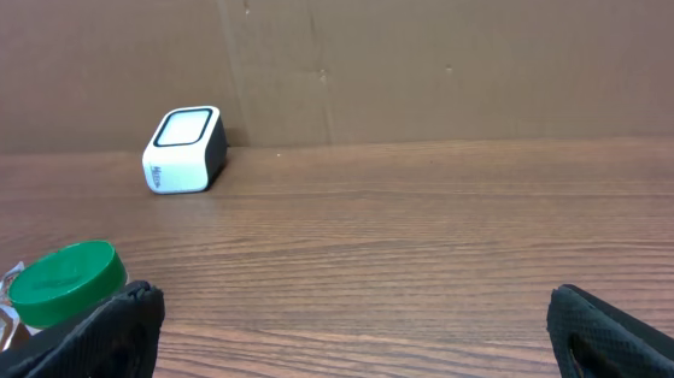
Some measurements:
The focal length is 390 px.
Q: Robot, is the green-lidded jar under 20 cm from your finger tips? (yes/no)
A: No
